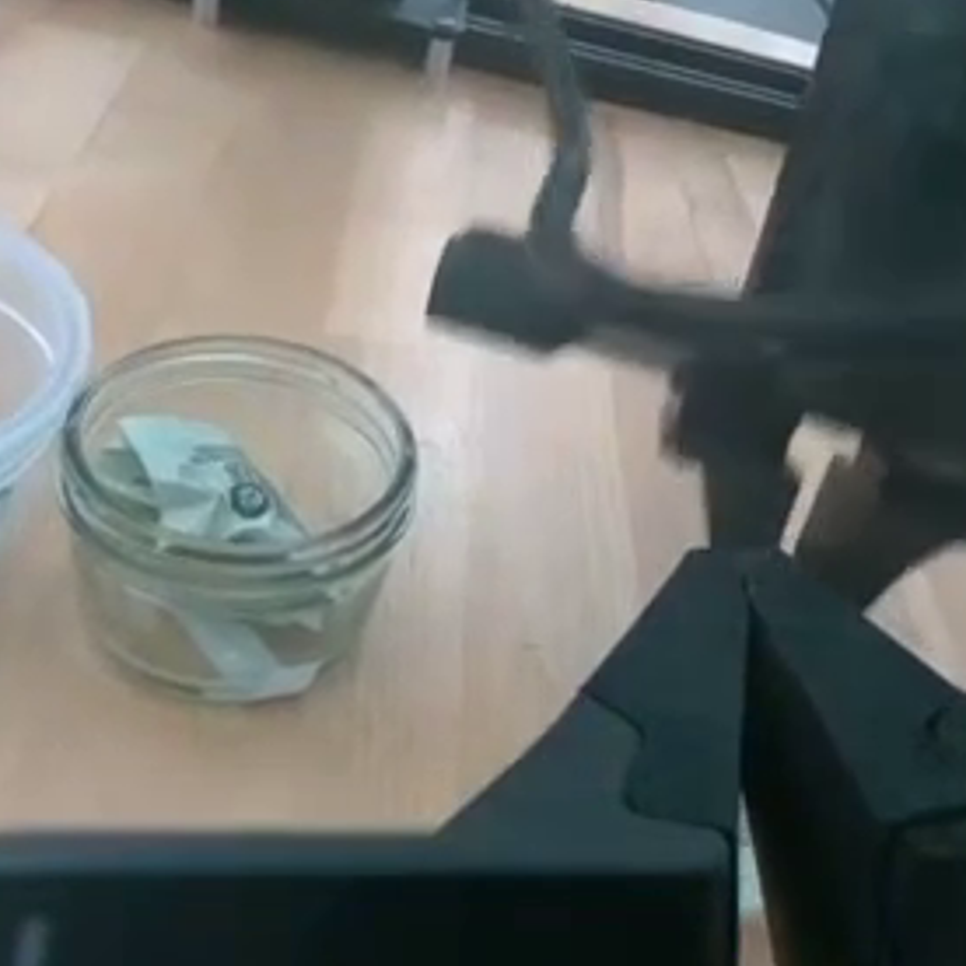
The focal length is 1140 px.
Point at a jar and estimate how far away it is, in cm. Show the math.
Position in the image: (232, 446)
Opposite edges: (238, 337), (238, 701)
Apparent span = 701 - 337 = 364 px
Physical span ≈ 8.0 cm
Distance from the camera = focal length * physical span / apparent span = 1140 * 8.0 / 364 = 25.1 cm
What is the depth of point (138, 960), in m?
0.037
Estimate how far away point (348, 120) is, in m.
0.477
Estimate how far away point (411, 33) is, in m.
0.529
